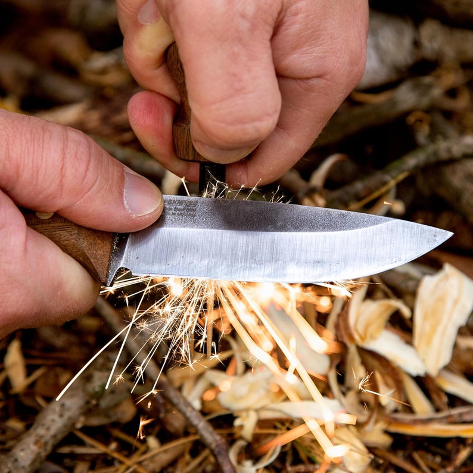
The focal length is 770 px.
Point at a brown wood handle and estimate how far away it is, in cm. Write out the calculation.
Position in the image: (182, 112)
Opposite edges: (173, 43), (188, 159)
Size in pixels = sqrt((188 - 173)**2 + (159 - 43)**2) = 117 px
Actual size ~ 3.8 cm
Distance from the camera = focal length * actual size / size in pixels = 770 * 3.8 / 117 = 25.0 cm
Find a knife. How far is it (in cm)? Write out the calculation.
Position in the image: (245, 243)
Opposite edges: (34, 228), (451, 234)
Size in pixels = sqrt((451 - 34)**2 + (234 - 228)**2) = 417 px
Actual size ~ 13.3 cm
Distance from the camera = focal length * actual size / size in pixels = 770 * 13.3 / 417 = 24.6 cm
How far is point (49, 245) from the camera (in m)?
0.244
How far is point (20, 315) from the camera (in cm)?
24.0
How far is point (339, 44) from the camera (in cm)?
24.4
